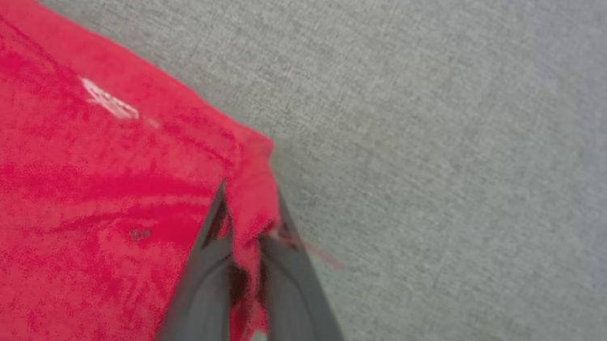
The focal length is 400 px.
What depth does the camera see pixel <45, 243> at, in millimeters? 115mm
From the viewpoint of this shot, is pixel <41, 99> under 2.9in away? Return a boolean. false
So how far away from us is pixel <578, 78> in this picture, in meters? 0.174m
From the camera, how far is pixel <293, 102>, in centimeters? 13.9cm
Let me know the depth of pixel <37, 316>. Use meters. 0.112m
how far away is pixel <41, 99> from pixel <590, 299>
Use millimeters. 209mm
